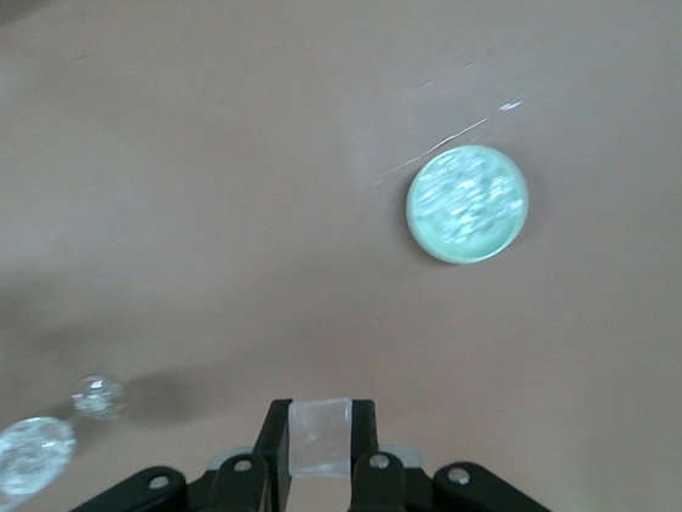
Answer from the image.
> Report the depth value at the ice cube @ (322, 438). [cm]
Maybe 16.0 cm.
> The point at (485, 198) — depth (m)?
That's 0.561 m.
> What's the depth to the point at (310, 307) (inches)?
24.6 in or so.
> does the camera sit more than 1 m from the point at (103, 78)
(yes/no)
no
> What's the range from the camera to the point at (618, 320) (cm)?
59.9 cm from the camera.
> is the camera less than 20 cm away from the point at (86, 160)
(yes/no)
no
